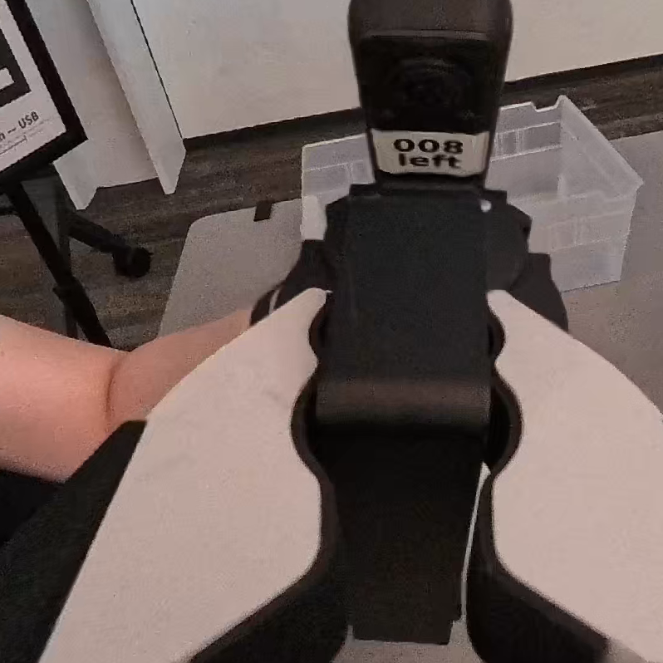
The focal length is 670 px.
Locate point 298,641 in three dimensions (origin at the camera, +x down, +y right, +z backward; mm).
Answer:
(33, -3, -72)

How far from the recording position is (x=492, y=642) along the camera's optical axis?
0.072 m

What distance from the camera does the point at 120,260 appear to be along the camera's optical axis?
2.259 metres

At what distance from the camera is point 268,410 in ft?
0.320

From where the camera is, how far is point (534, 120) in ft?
2.246

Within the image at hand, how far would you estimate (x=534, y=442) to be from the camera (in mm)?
86

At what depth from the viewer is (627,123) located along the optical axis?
8.112 feet

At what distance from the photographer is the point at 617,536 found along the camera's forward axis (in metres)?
0.072

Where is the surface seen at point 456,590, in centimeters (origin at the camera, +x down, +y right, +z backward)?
(4.9, 2.5, -12.4)

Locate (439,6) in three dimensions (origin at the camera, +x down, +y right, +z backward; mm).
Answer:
(-86, 30, -175)

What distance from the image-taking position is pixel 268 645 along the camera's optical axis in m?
0.070

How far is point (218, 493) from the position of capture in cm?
8.5
